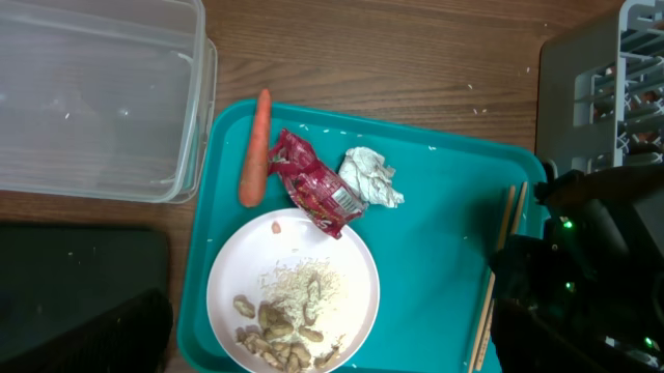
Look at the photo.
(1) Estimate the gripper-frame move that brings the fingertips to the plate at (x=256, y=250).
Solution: left by 8.4 cm, down by 15.5 cm, forward by 23.5 cm
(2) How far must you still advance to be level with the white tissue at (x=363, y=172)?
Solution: about 26.4 cm
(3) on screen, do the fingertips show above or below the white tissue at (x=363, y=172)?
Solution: below
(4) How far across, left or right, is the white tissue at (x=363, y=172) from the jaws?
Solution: right by 3.4 cm
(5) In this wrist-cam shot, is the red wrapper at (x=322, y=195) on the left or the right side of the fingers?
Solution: left
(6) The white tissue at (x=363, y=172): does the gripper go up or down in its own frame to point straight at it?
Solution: down
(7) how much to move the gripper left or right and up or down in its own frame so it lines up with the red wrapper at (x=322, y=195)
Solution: left by 1.1 cm, down by 10.0 cm
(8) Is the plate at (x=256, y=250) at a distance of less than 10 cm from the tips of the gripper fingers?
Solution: no
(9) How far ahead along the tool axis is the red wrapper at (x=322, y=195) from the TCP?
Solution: about 26.0 cm
